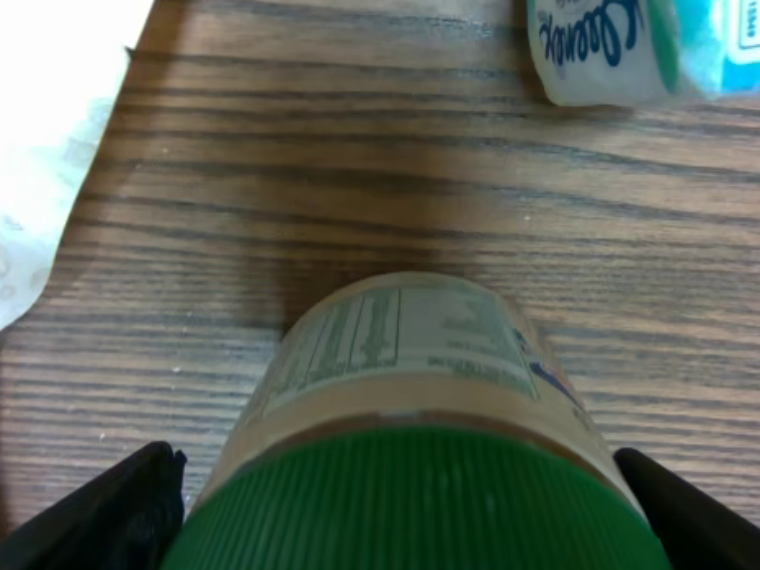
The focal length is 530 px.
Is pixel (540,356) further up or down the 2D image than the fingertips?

Up.

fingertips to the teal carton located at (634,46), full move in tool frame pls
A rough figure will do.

Right 1 in, then up 3 in, then back 0 in.

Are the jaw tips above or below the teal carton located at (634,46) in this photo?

Below.

